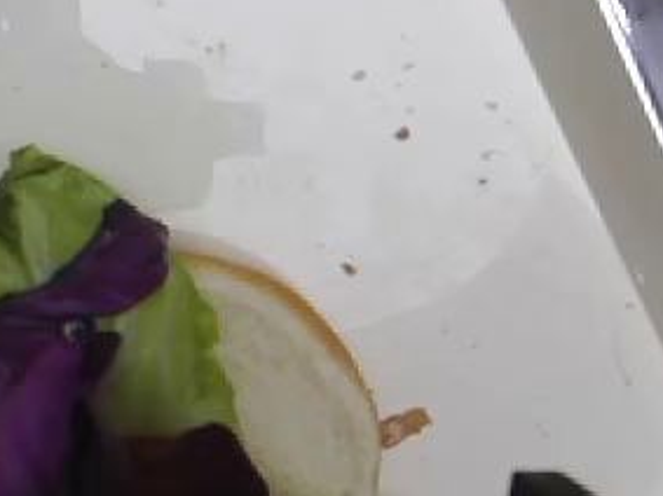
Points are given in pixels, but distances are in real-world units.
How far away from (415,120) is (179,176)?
0.049m

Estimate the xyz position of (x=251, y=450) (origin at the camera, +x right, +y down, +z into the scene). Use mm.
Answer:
(-16, 42, 233)

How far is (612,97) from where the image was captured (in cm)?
23.0

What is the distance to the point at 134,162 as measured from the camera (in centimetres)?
22.4

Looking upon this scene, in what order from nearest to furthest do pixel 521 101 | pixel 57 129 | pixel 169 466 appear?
pixel 169 466 < pixel 57 129 < pixel 521 101

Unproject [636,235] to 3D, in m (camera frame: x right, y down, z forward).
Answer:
(0.063, -0.002, 0.250)

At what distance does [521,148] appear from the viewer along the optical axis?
9.58 inches

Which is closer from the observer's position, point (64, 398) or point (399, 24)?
point (64, 398)

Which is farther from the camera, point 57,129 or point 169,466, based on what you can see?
point 57,129

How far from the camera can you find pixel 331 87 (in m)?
0.230

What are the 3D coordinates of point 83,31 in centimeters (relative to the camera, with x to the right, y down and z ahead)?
(-4.7, -4.1, 21.6)

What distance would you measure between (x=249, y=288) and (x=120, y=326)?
0.109 ft

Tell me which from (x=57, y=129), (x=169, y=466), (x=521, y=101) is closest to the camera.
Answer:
(x=169, y=466)

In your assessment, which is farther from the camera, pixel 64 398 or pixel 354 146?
pixel 354 146

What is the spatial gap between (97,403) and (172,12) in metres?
0.077

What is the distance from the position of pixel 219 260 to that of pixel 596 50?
8.3cm

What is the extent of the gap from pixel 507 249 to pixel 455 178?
0.78 inches

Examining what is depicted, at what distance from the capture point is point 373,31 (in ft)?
0.753

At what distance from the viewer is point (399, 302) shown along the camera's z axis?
246 millimetres

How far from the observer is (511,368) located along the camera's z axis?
25.7cm

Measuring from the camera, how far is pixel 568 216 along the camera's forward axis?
25.0cm

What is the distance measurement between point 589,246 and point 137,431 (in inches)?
4.25

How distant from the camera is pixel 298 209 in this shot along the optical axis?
235 mm
